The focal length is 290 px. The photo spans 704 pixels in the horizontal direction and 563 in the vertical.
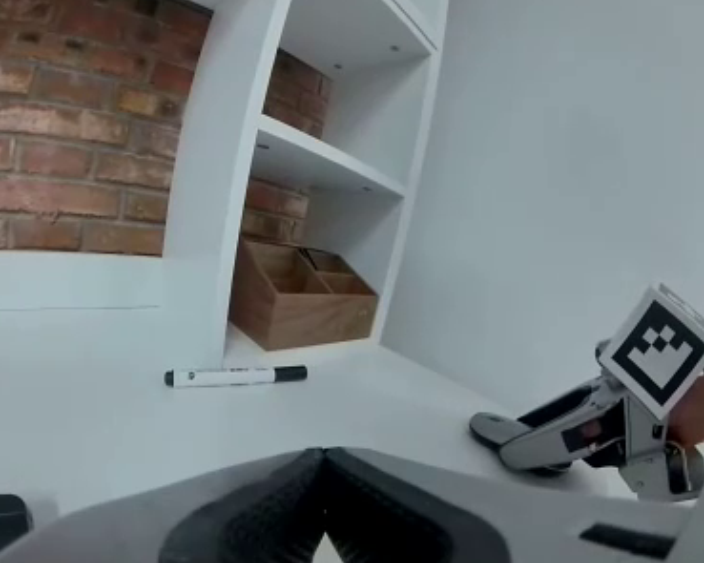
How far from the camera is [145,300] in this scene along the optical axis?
15.00 inches

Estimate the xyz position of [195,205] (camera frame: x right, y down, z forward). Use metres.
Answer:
(-0.176, -0.091, 0.297)

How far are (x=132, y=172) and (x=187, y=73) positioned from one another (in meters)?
0.204

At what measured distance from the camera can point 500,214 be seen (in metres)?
0.667

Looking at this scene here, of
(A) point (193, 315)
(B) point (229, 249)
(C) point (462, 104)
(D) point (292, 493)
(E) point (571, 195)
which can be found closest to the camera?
(D) point (292, 493)

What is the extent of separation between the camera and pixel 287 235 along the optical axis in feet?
2.167

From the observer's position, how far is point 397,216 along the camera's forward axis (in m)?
0.442

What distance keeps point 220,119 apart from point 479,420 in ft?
1.366

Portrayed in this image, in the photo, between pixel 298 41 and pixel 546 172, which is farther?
pixel 546 172

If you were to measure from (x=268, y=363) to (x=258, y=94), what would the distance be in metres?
0.271

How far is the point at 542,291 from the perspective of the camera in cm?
60.2

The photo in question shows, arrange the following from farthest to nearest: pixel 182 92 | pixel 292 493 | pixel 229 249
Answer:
pixel 182 92 → pixel 229 249 → pixel 292 493

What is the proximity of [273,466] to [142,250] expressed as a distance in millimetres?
499

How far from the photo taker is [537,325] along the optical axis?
1.982 ft

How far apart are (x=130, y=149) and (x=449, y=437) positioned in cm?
60.4

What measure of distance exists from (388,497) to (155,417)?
7.80 inches

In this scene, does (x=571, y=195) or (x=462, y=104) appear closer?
(x=571, y=195)

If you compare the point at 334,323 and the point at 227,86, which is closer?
the point at 227,86

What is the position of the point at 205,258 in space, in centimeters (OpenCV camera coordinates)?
(-14.8, -2.5, 26.9)

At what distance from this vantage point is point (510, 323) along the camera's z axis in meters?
0.641

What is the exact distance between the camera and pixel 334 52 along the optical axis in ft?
1.456

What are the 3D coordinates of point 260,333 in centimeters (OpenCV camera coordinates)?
(-10.9, 6.1, 32.7)

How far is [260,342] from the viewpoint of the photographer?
0.327 meters
